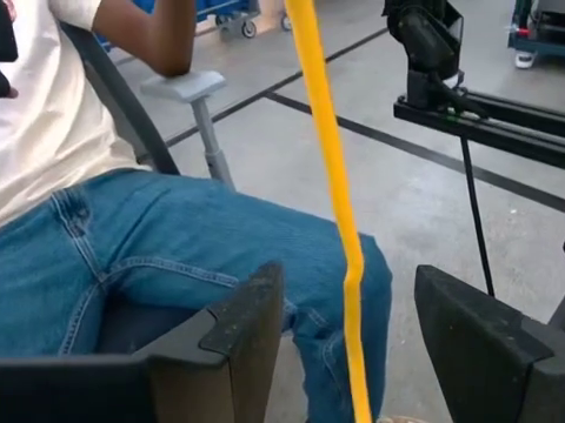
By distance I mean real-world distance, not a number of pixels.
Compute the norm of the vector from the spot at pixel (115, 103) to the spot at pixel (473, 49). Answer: 2.29 metres
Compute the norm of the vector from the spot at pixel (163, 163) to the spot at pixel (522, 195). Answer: 1.25 metres
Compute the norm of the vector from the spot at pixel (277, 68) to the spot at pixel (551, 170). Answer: 1.87 metres
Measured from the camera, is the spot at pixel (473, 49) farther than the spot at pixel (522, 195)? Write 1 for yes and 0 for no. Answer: 1
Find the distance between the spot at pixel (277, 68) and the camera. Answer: 2.68 metres
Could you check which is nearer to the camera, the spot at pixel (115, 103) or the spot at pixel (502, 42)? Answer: the spot at pixel (115, 103)
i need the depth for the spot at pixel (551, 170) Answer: 1.42 metres
